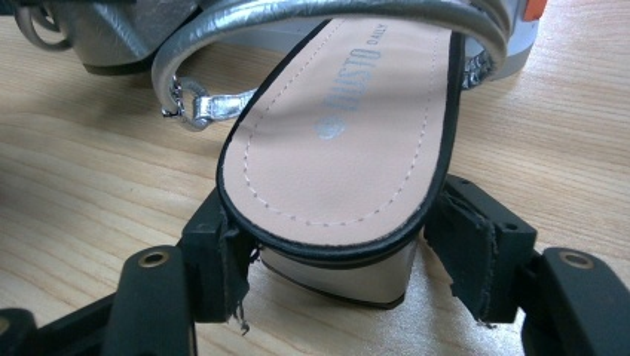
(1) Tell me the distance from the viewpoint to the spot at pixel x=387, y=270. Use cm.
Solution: Around 7.9 cm
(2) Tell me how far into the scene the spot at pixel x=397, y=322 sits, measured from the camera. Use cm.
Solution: Around 9.9 cm
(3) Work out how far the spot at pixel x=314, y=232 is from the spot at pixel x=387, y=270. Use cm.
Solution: Around 2.8 cm
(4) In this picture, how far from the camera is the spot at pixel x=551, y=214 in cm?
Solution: Around 11.0 cm
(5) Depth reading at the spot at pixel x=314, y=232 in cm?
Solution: Around 6.1 cm
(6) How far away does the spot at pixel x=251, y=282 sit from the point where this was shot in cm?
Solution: Around 11.3 cm
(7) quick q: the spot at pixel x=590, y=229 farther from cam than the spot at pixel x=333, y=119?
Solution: Yep
